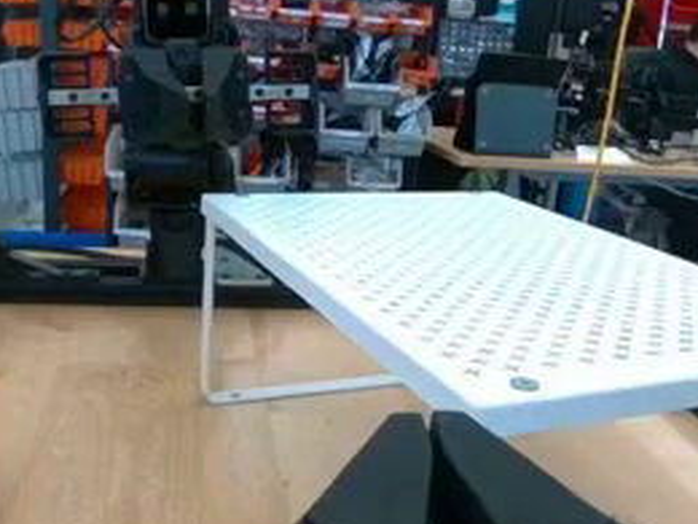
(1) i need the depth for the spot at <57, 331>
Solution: About 67.1cm from the camera.
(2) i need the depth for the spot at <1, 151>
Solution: About 280.3cm from the camera.
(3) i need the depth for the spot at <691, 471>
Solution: About 53.2cm from the camera.
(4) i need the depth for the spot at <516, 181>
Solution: About 258.9cm from the camera.
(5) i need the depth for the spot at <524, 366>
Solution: About 29.6cm from the camera.
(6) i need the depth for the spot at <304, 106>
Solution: About 238.4cm from the camera.
